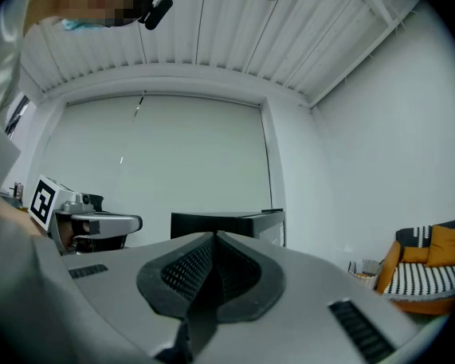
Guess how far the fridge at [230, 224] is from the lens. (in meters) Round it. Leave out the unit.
0.3

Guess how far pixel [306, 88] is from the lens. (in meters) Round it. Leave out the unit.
1.6

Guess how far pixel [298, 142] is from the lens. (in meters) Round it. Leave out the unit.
1.5

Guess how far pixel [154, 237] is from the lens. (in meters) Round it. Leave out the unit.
1.0

